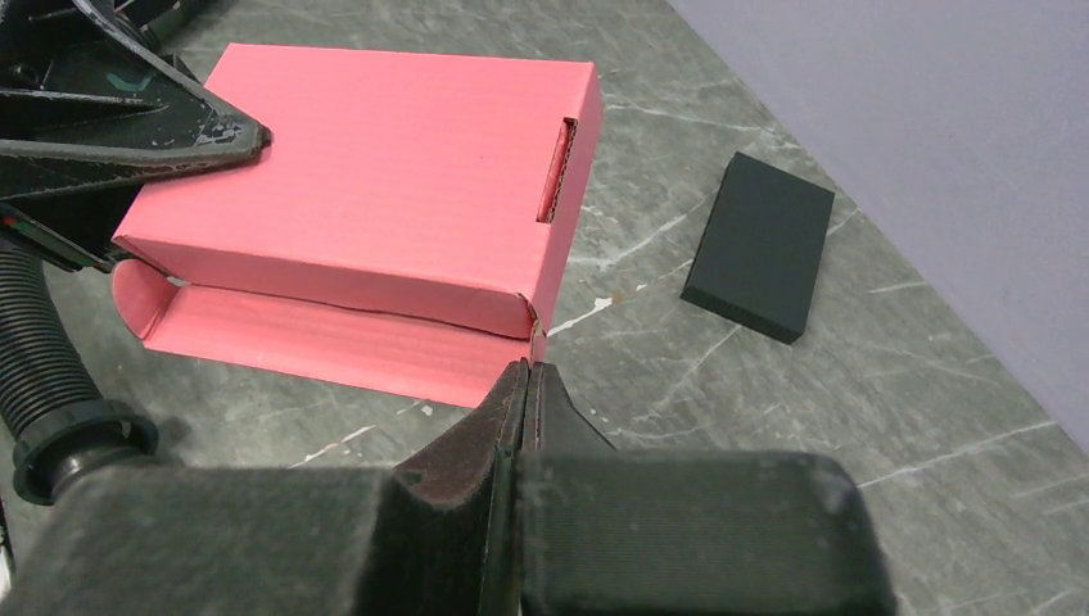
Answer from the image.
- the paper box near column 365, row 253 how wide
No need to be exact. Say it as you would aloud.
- One hundred eleven millimetres.
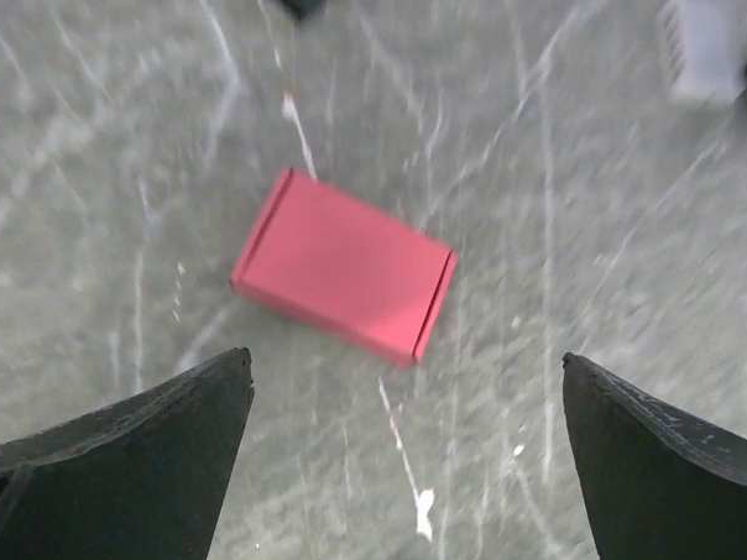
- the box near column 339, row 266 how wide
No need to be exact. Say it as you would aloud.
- Eighty-seven millimetres.
